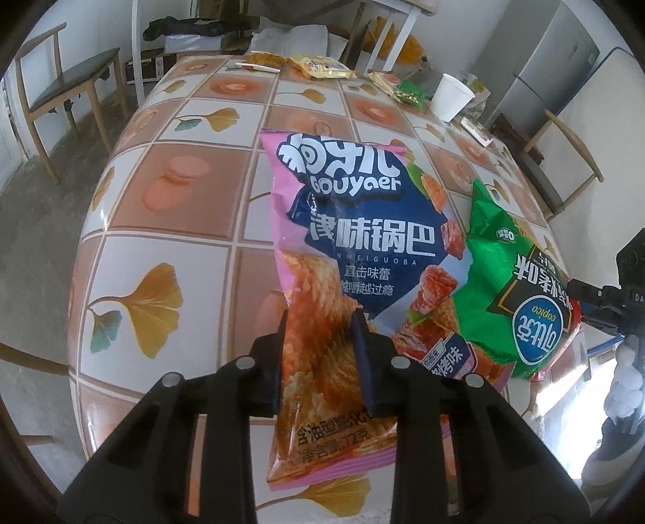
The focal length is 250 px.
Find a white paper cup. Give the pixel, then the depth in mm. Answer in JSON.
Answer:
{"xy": [451, 97], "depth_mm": 344}

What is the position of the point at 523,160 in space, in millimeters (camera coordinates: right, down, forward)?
(872, -421, 761)

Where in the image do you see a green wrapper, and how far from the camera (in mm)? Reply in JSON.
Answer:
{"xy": [409, 93], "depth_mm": 332}

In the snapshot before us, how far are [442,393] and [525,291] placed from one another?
0.138 meters

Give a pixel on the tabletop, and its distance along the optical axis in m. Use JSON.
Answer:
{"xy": [169, 193], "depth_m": 0.149}

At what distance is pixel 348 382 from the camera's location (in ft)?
0.304

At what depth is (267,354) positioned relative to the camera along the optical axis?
0.267 feet

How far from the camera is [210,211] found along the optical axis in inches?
5.96

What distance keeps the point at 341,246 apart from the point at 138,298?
118 millimetres

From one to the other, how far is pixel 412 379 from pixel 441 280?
81 millimetres

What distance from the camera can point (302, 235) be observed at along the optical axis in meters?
0.117

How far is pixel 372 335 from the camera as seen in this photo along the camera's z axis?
0.304ft

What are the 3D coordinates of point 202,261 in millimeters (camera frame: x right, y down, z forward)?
(-71, 3, 133)

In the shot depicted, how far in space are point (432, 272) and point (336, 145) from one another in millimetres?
94

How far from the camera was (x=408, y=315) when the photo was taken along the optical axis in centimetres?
13.2

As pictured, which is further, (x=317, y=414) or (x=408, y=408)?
(x=317, y=414)

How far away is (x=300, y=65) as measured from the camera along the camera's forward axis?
0.321 m

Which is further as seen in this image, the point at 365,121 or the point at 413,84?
the point at 413,84

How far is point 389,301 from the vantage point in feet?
0.426
